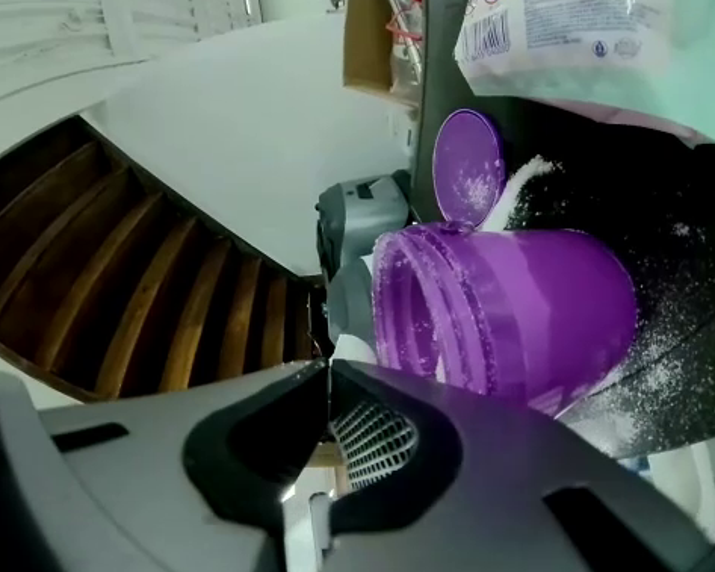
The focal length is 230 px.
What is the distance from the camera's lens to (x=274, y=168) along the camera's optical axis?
1.210 metres

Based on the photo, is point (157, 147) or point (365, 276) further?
point (157, 147)

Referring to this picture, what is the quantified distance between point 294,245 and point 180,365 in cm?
111.4

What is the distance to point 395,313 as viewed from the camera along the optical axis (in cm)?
23.9

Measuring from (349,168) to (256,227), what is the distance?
2.523 feet

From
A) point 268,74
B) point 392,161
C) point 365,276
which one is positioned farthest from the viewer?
point 392,161

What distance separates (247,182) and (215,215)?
0.333 metres

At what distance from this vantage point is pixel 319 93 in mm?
967

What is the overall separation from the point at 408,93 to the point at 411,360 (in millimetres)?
847

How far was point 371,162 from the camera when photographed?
1.290 m

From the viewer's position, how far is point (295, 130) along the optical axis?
42.69 inches

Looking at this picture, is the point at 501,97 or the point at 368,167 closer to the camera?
the point at 501,97

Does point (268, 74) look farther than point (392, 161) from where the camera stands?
No

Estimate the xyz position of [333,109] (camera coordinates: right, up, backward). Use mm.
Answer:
(-119, 985, -1051)

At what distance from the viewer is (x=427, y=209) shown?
44.8cm

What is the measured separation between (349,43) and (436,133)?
1.834 feet

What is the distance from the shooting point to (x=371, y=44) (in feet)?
1.687

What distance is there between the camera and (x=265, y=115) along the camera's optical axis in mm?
980

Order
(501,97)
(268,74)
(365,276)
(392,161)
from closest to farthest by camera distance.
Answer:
(501,97) → (365,276) → (268,74) → (392,161)

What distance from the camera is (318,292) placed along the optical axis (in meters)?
2.036

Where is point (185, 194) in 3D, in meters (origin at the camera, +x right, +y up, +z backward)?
(-1.094, 0.554, -1.137)

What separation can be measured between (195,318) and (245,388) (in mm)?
1252

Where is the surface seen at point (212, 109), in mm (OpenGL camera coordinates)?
(-782, 941, -867)
